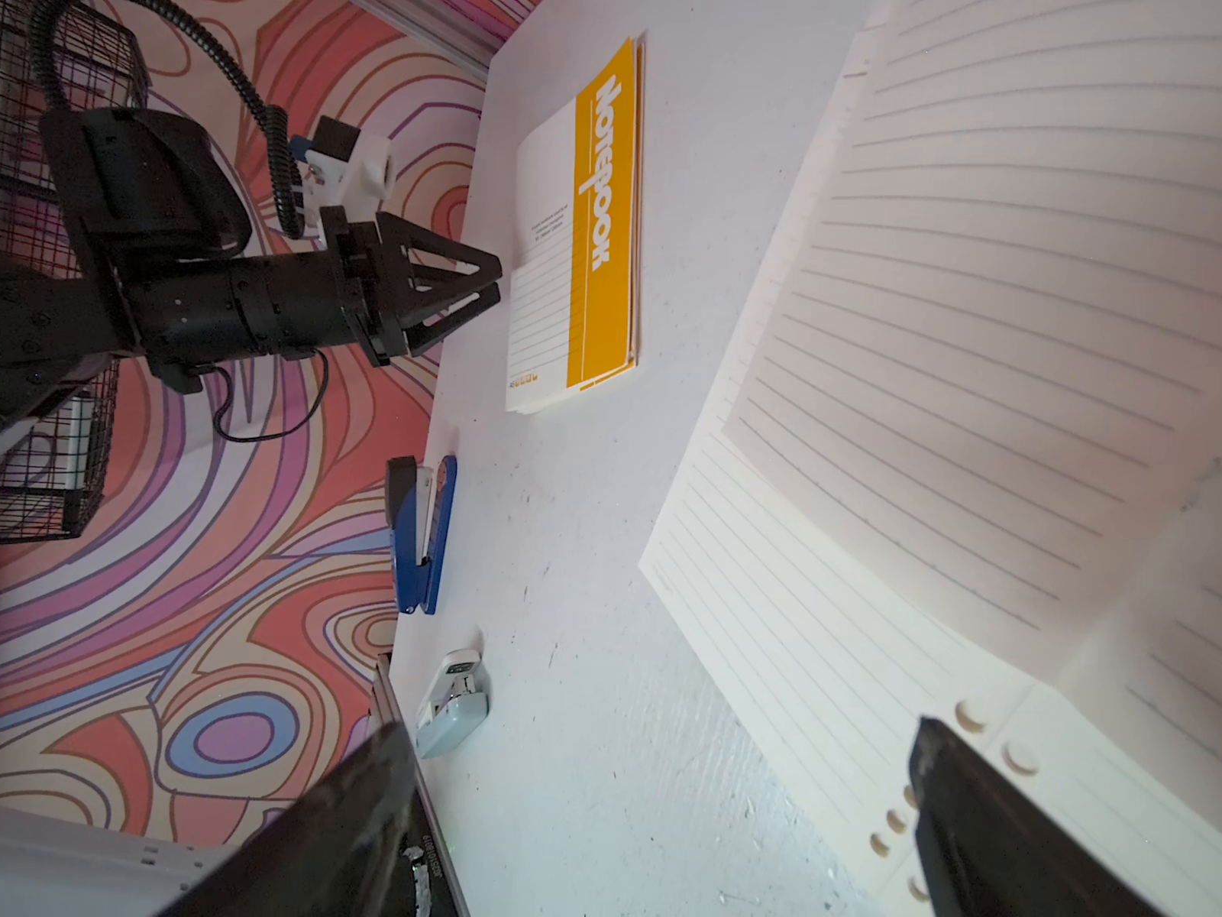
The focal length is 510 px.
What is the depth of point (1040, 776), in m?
0.128
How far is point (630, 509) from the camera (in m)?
0.284
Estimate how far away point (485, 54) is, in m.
0.612
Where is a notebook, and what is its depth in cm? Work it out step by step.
Position in the image: (574, 275)
Edges: (571, 394), (579, 94)
Apparent size = √((579 − 571)² + (394 − 94)²) = 300 px
Actual size ≈ 21.6 cm
Distance = focal length × actual size ÷ apparent size = 510 × 21.6 ÷ 300 = 36.7 cm
